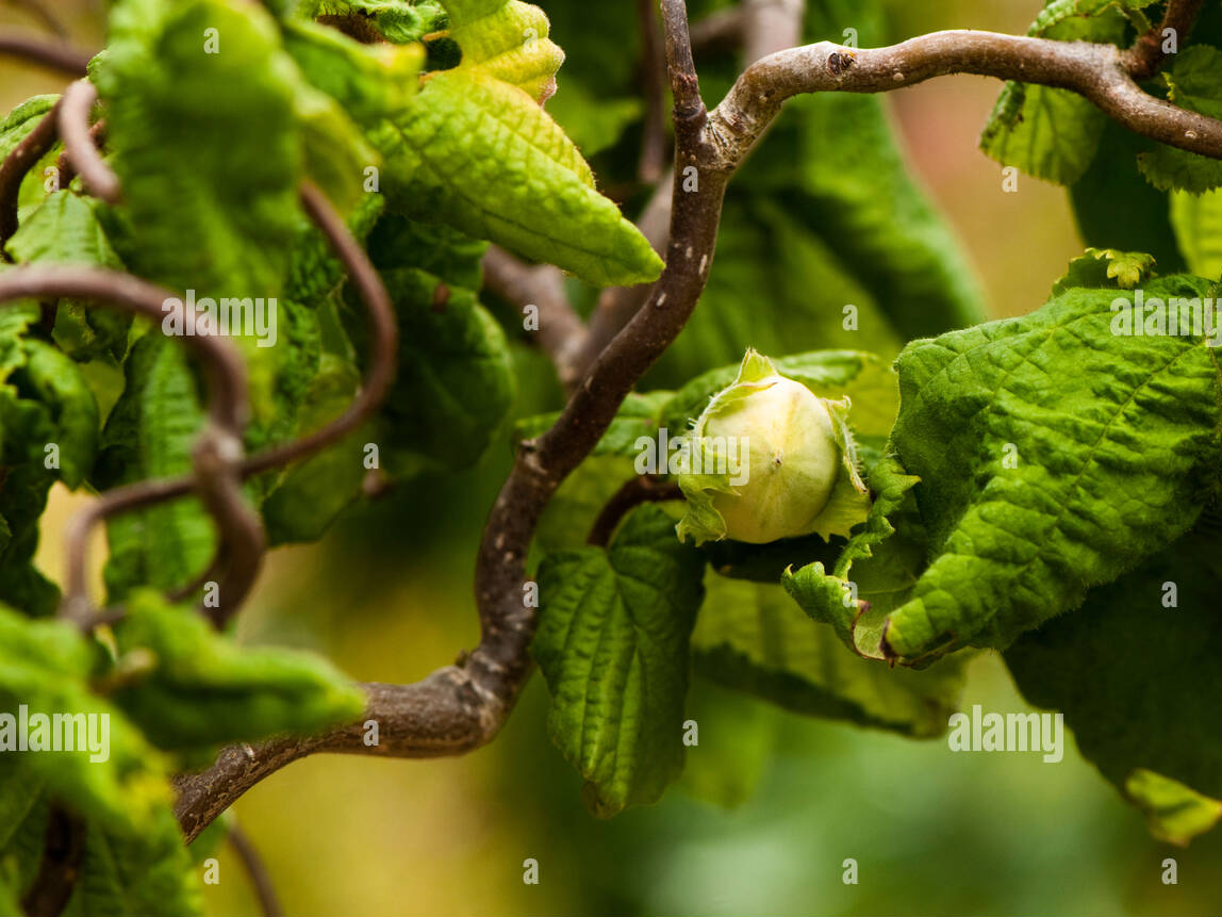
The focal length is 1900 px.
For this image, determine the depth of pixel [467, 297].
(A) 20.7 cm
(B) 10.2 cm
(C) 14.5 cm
A
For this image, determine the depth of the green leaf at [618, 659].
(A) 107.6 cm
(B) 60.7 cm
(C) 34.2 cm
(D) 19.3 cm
D
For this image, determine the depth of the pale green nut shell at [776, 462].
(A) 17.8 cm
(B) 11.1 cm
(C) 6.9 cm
A
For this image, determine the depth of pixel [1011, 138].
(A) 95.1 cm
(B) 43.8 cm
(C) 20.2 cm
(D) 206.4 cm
C
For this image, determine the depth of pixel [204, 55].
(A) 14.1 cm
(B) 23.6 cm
A
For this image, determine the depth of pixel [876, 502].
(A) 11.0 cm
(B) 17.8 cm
B
